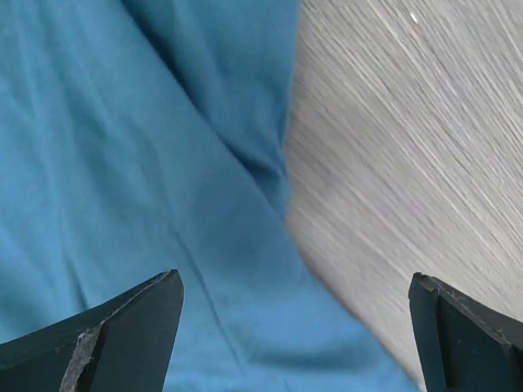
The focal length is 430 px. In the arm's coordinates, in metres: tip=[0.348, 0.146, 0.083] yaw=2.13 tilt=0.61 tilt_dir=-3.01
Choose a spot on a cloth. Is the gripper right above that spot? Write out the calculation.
Cloth: at (120, 97)
Going straight down, the gripper lands at: (265, 236)
Gap right in the image ≈ -0.056 m
Gap up in the image ≈ 0.062 m
Image right, in the arm's axes = (cos(yaw), sin(yaw)) = (cos(2.13), sin(2.13)) = (-0.531, 0.848)
Image up, in the arm's axes = (-sin(yaw), cos(yaw)) = (-0.848, -0.531)
Move = gap right · image right + gap up · image up = -0.056 · (-0.531, 0.848) + 0.062 · (-0.848, -0.531) = (-0.023, -0.080) m
Goal = tip + move = (0.348, 0.146) + (-0.023, -0.080) = (0.325, 0.066) m
Length of the move = √((-0.023)² + (-0.080)²) = 0.083 m
Lined up (within 0.02 m)? 0.083 ≥ 0.02, so no
